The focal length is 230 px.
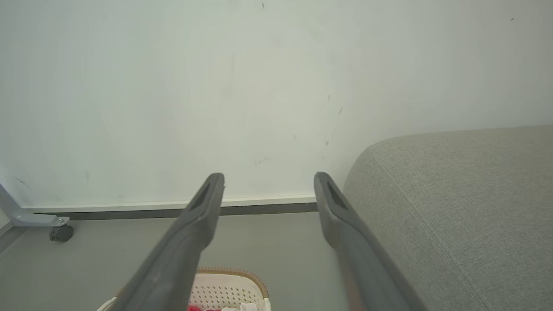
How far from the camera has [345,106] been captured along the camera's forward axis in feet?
1.911

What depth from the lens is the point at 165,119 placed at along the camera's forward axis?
1.998 feet

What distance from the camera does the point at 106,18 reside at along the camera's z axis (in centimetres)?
50.8

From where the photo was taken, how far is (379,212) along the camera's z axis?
35.9cm

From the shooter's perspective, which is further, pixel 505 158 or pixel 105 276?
pixel 105 276

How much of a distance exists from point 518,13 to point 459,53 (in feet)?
0.456

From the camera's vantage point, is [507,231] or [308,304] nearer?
[507,231]

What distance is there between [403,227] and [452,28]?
0.476m

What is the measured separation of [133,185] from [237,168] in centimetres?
34.6

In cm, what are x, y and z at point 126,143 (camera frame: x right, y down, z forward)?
(-43.0, -3.5, 64.3)

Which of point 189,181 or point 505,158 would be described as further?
point 189,181

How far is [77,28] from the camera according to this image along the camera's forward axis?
51.7 cm

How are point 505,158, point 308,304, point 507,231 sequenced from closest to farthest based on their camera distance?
point 507,231
point 505,158
point 308,304

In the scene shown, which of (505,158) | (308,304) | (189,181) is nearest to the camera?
(505,158)

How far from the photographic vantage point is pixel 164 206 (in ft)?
2.398

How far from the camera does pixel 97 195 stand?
2.398 feet

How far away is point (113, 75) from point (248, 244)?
564mm

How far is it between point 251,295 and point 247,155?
14.17 inches

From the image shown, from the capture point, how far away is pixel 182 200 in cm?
72.7

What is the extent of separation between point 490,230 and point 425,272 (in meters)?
0.082

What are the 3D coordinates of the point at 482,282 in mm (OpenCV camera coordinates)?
(195, 120, 194)

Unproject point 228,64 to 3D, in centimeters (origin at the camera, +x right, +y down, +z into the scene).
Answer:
(-11.2, -21.4, 54.6)

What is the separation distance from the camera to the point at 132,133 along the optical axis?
628 mm
